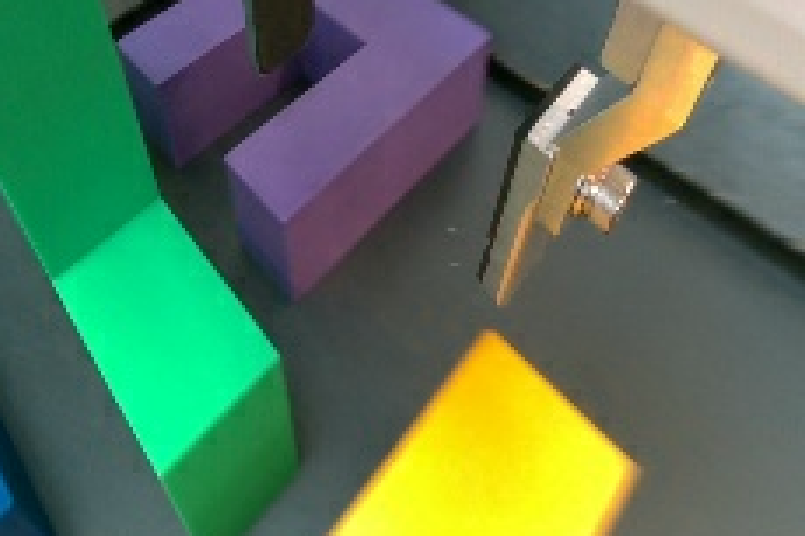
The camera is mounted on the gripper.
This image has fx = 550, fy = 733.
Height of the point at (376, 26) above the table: 1.2 inches.
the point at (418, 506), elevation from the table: 1.5 inches.
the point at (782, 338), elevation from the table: 0.0 inches.
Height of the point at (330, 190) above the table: 1.1 inches.
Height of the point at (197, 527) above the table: 0.8 inches.
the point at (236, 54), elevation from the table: 0.9 inches.
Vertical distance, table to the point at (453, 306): 0.0 inches.
